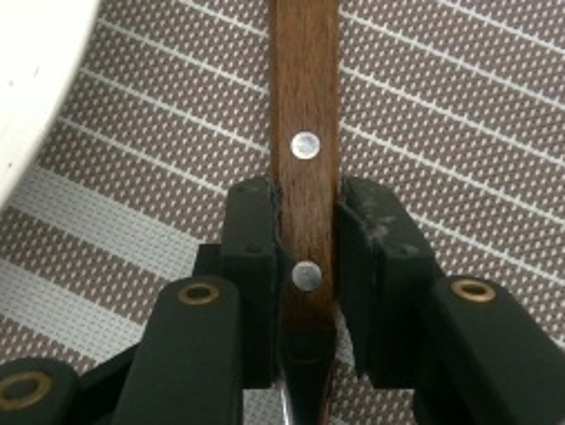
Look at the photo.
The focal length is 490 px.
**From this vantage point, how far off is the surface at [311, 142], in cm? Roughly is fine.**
It's about 10 centimeters away.

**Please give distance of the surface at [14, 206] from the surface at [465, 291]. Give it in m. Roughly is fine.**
Approximately 0.10 meters.

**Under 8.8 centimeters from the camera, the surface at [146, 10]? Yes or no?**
No

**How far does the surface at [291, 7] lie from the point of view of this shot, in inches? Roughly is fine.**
It's roughly 4 inches from the lens.

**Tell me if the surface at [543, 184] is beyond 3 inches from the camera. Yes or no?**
Yes

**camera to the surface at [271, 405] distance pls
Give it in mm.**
It's 95 millimeters away.

